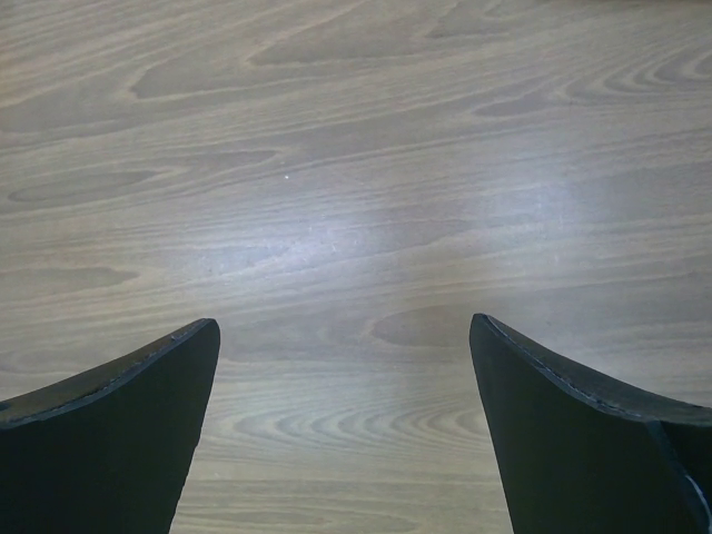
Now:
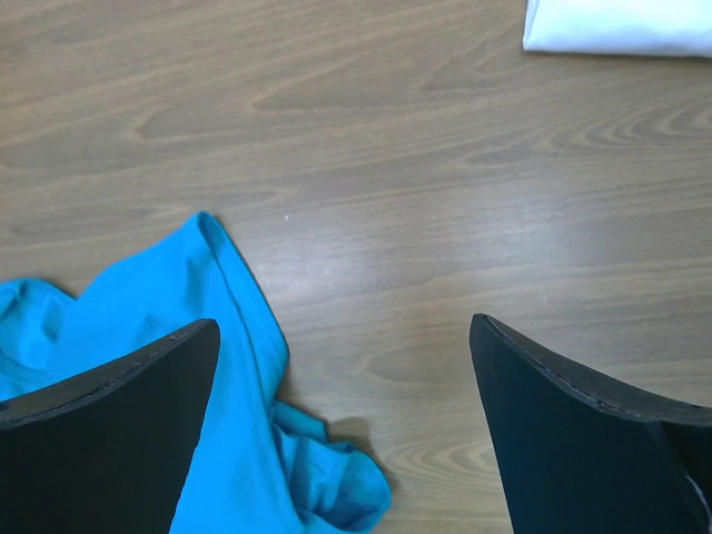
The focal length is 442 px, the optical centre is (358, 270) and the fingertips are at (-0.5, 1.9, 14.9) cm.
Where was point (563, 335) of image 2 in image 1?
[575, 296]
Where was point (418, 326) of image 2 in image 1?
[424, 288]
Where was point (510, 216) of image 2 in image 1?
[521, 171]
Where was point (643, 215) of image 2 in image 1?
[665, 167]
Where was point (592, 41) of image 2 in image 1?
out of view
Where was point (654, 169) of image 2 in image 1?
[678, 117]
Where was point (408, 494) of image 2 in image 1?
[413, 458]
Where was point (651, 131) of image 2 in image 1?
[676, 76]
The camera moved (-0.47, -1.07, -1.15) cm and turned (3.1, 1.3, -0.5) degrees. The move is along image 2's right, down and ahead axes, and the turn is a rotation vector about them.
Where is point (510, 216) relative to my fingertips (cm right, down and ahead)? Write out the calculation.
Same point in image 1: (521, 171)
Lens distortion: small
Corrected for the turn = (521, 171) rotated by (-3.1, -1.3, 0.5) degrees = (509, 198)
Disparity in y = 198 − 216 = -18 px
Pixels from centre = 198 − 270 = -72 px
Depth = (focal length × move down − pixels from centre × move ahead) / disparity = (442 × (-1.07) − (-72) × (-1.15)) / (-18) = (-472.94 − 82.8) / (-18) = -555.74 / (-18) = 30.9 cm
Right of the camera = (x − centre x) × depth / focal length = (510 − 358) × 30.9 / 442 = 10.6 cm
Down from the camera = (y − centre y) × depth / focal length = (216 − 270) × 30.9 / 442 = -3.8 cm
From the fingertips = (right, down, depth) − fingertips = (10.6, -3.8, 30.9) − (-0.5, 1.9, 14.9) = (11.1, -5.7, 16.0) cm
If I closed now, would that point be between the fingertips? no
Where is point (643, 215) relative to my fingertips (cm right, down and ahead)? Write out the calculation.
Same point in image 1: (665, 167)
Lens distortion: small
Corrected for the turn = (665, 167) rotated by (-3.1, -1.3, 0.5) degrees = (648, 196)
Disparity in y = 196 − 215 = -19 px
Pixels from centre = 196 − 270 = -74 px
Depth = (focal length × move down − pixels from centre × move ahead) / disparity = (442 × (-1.07) − (-74) × (-1.15)) / (-19) = (-472.94 − 85.1) / (-19) = -558.04 / (-19) = 29.4 cm
Right of the camera ≈ 19.3 cm
Down from the camera ≈ -3.7 cm
From the fingertips = (right, down, depth) − fingertips = (19.3, -3.7, 29.4) − (-0.5, 1.9, 14.9) = (19.8, -5.6, 14.5) cm
If I closed now, would that point be between the fingertips? no
